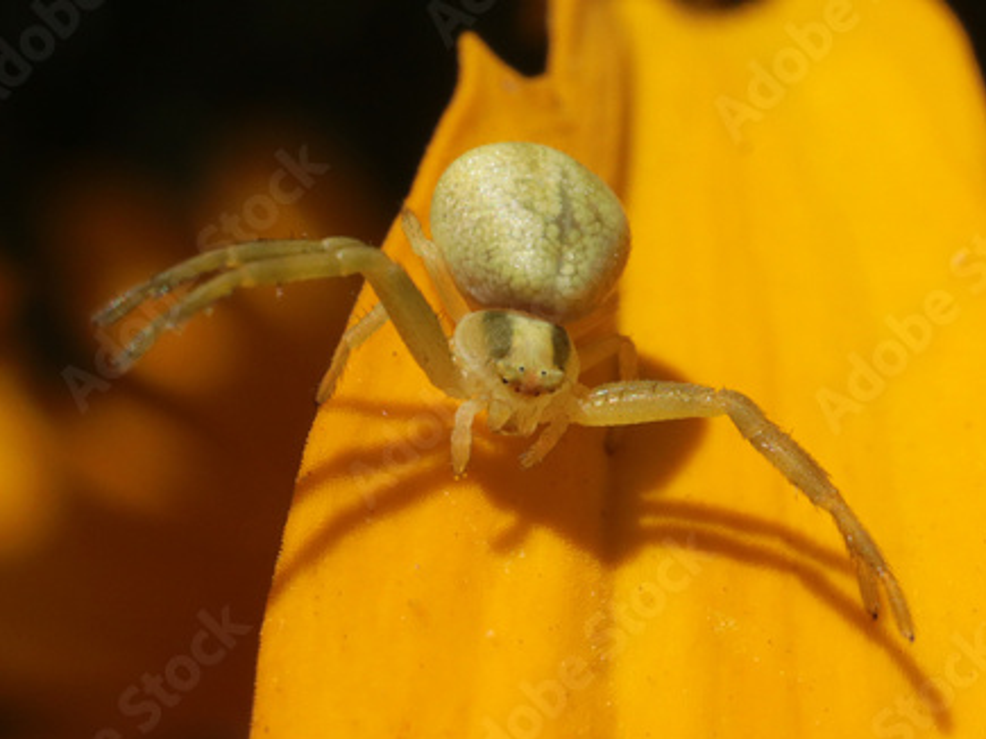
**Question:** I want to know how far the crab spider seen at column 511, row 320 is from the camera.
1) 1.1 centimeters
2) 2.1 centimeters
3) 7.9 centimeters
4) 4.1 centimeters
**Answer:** 4

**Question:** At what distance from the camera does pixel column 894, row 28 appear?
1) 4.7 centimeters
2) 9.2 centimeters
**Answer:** 1

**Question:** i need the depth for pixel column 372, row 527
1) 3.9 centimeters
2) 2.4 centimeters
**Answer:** 1

